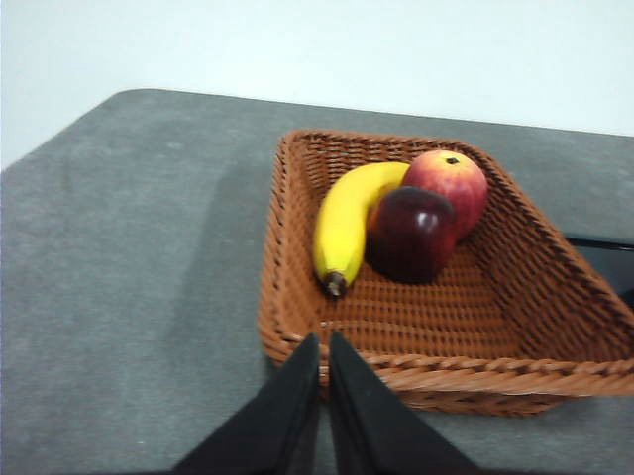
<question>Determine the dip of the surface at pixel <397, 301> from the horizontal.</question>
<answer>About 2 degrees</answer>
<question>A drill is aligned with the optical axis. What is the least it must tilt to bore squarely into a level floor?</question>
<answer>About 57 degrees</answer>
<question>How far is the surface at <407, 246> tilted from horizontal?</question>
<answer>About 80 degrees</answer>
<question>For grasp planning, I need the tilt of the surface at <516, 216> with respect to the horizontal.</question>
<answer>About 66 degrees</answer>
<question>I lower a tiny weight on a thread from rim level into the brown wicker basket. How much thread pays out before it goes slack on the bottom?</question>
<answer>About 54 mm</answer>
